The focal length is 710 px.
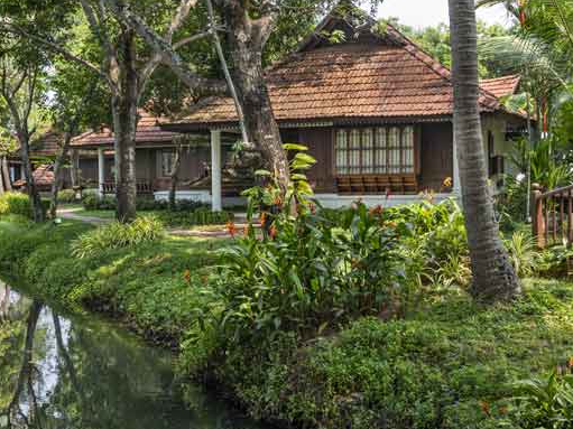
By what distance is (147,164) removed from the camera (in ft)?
103

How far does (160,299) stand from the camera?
1133cm

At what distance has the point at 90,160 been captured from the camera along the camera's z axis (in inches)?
1561

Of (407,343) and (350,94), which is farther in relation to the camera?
(350,94)

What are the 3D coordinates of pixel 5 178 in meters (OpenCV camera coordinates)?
(-13.99, -1.78, 35.19)

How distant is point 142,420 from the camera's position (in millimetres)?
7928

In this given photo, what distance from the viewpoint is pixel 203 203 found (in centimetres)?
2450

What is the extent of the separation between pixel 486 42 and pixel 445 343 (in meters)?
10.2

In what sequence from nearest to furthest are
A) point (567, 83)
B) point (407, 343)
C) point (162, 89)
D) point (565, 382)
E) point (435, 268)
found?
point (565, 382) → point (407, 343) → point (435, 268) → point (567, 83) → point (162, 89)

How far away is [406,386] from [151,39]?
7000 mm

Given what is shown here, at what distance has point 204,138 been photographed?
26215mm

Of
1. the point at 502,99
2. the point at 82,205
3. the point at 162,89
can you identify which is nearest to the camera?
the point at 502,99

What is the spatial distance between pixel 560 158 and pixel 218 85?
37.4 feet

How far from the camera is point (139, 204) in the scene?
25834 mm

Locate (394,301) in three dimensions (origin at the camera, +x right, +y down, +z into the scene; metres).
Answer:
(1.27, 1.03, 8.46)

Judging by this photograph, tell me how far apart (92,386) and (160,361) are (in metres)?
1.11

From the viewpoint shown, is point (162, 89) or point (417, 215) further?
point (162, 89)

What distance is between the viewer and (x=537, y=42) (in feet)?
41.5

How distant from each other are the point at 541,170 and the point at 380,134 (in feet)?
21.8

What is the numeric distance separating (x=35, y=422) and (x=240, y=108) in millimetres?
5217

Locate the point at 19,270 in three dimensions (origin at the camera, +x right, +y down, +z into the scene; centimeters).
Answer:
(-681, 143, 1810)

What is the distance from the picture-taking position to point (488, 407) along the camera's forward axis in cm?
545

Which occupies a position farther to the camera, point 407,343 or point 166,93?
point 166,93
